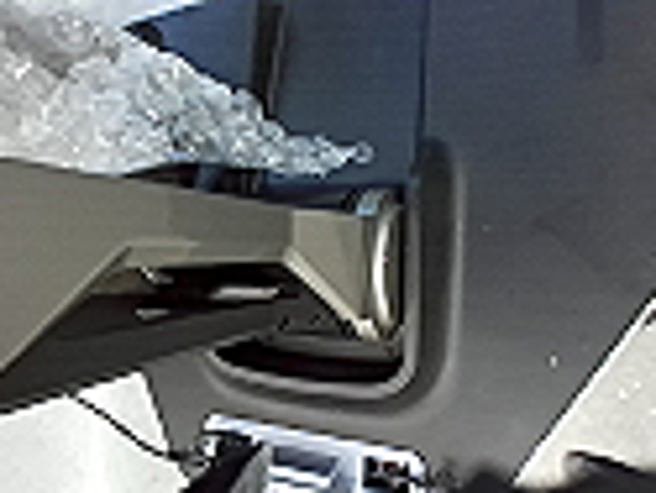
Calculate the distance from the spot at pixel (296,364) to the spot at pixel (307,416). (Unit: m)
~0.048m
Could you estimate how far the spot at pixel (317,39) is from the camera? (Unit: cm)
50.4cm, roughly.
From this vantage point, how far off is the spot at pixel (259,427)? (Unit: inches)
Roughly 18.5in.
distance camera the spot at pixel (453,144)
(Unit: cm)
Roughly 38.7cm from the viewpoint.
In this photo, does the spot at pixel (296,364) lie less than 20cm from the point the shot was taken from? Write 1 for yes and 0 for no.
0
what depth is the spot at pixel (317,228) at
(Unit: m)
It's 0.285m away.
